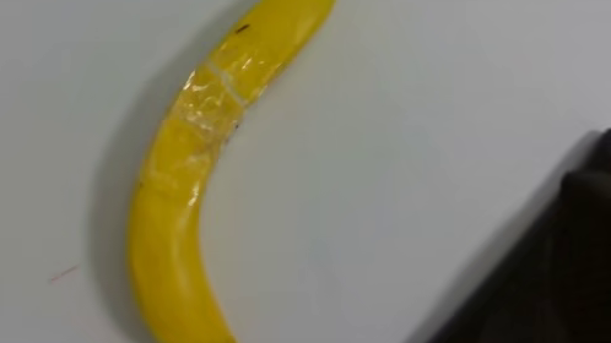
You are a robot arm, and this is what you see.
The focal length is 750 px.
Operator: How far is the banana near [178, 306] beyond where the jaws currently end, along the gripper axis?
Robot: 0.135 metres
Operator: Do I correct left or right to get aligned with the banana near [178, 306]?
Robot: Left
